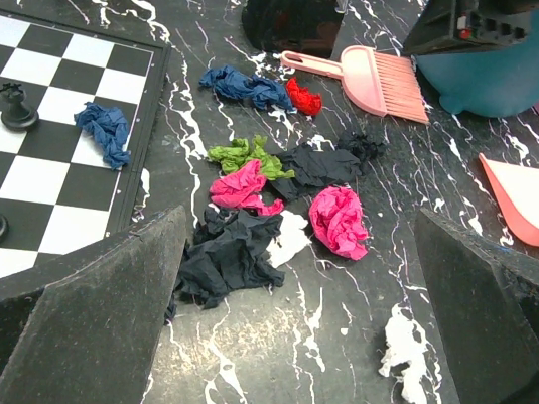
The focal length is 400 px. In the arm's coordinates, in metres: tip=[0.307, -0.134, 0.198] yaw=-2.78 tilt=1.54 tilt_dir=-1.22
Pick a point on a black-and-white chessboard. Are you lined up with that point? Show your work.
Black-and-white chessboard: at (62, 199)
Where the gripper would land if lowered straight down: (215, 340)
Offset right in the image ≈ -0.125 m
Offset up in the image ≈ 0.077 m
Image right, in the arm's axes = (cos(yaw), sin(yaw)) = (cos(-2.78), sin(-2.78)) = (-0.935, -0.354)
Image up, in the arm's axes = (-sin(yaw), cos(yaw)) = (0.354, -0.935)
Move = offset right × image right + offset up × image up = -0.125 × (-0.935, -0.354) + 0.077 × (0.354, -0.935) = (0.144, -0.028) m
Target = tip + move = (0.307, -0.134) + (0.144, -0.028) = (0.451, -0.162) m
Distance to move = √(0.144² + (-0.028)²) = 0.147 m
Lined up (within 0.02 m)? 0.147 ≥ 0.02, so no
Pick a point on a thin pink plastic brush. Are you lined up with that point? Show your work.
Thin pink plastic brush: at (378, 81)
Where the gripper would land if lowered straight down: (215, 340)
Offset right in the image ≈ 0.159 m
Offset up in the image ≈ 0.328 m
Image right, in the arm's axes = (cos(yaw), sin(yaw)) = (cos(-2.78), sin(-2.78)) = (-0.935, -0.354)
Image up, in the arm's axes = (-sin(yaw), cos(yaw)) = (0.354, -0.935)
Move = offset right × image right + offset up × image up = 0.159 × (-0.935, -0.354) + 0.328 × (0.354, -0.935) = (-0.033, -0.363) m
Target = tip + move = (0.307, -0.134) + (-0.033, -0.363) = (0.274, -0.497) m
Distance to move = √((-0.033)² + (-0.363)²) = 0.364 m
Lined up (within 0.02 m)? 0.364 ≥ 0.02, so no
